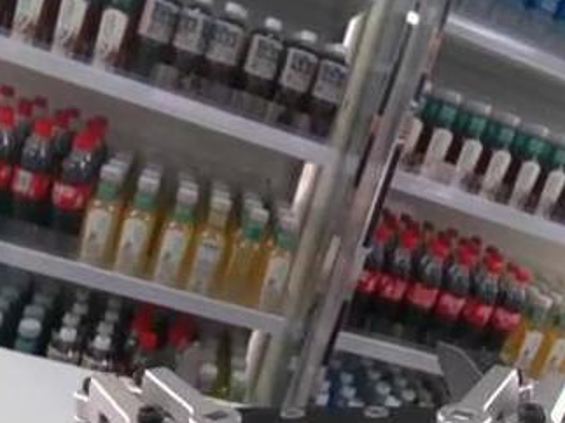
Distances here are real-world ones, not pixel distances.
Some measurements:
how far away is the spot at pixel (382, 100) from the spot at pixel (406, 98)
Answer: Around 4.3 centimetres
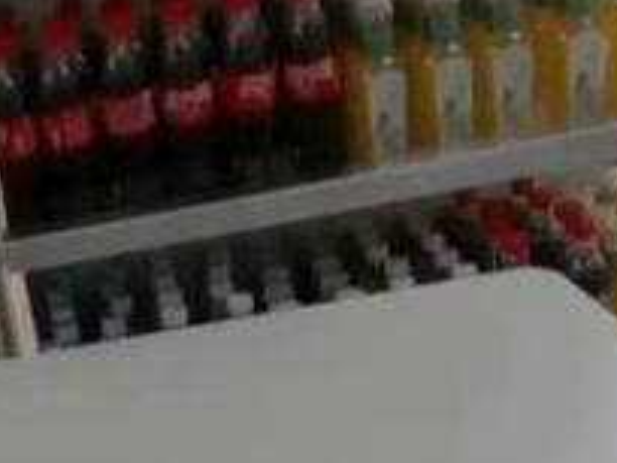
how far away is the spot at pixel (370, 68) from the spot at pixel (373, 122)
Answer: Around 6.1 centimetres
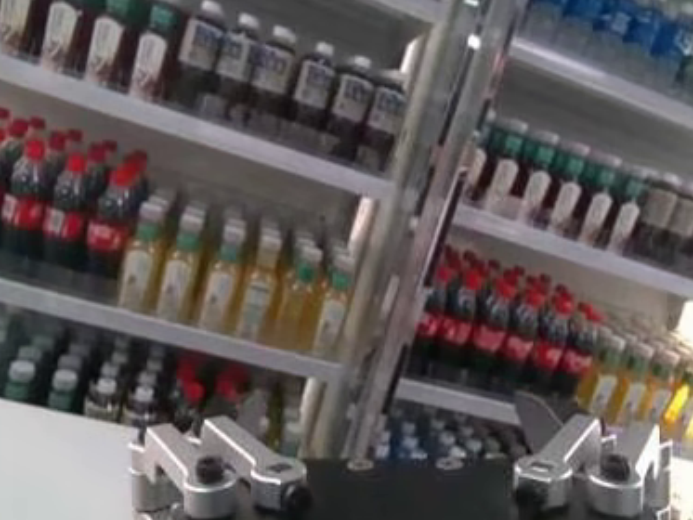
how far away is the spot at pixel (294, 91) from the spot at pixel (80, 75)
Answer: Around 36.4 centimetres
